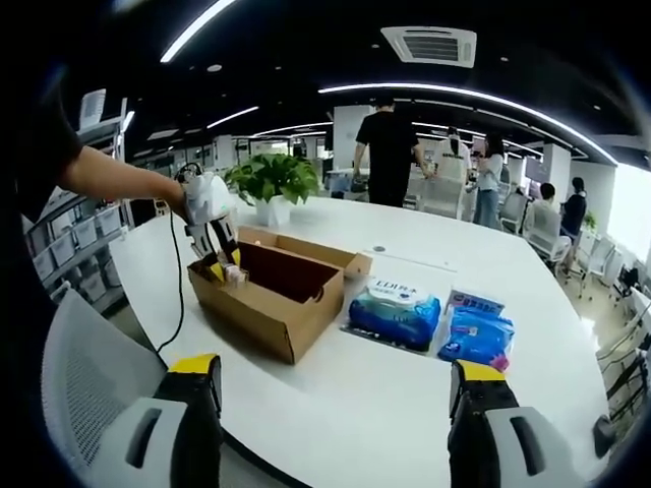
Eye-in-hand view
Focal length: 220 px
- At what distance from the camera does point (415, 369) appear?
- 11.0 inches
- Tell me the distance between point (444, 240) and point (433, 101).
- 202.7 inches
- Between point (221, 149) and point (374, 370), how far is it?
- 263.6 inches
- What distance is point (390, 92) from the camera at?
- 143.2 inches
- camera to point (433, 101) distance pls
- 144.9 inches
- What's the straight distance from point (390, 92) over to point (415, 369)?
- 210.3 inches
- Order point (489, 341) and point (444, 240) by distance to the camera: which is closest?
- Point (489, 341)
